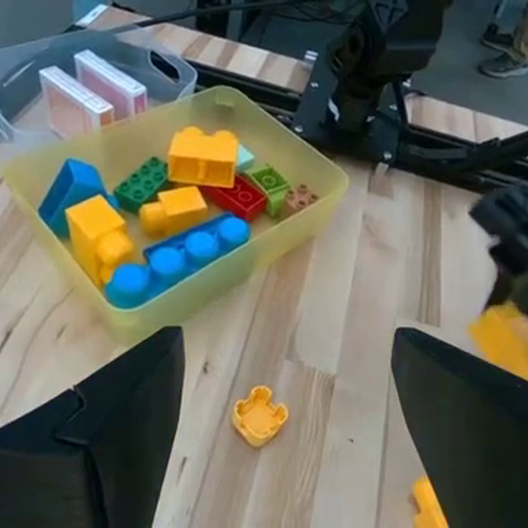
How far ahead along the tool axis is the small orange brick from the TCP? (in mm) Approximately 195 millimetres
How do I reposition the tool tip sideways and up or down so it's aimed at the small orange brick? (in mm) 6 millimetres to the left, 166 millimetres down
